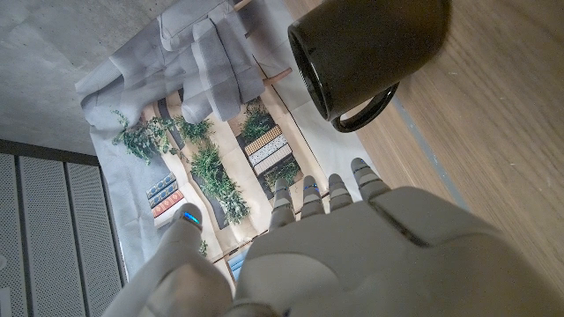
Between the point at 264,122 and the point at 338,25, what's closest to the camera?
The point at 338,25

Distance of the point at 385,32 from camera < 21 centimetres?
Yes

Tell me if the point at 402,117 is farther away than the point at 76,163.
No

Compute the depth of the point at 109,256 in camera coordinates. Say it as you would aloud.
One hundred thirty centimetres

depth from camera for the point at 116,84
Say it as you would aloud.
Eighty-five centimetres

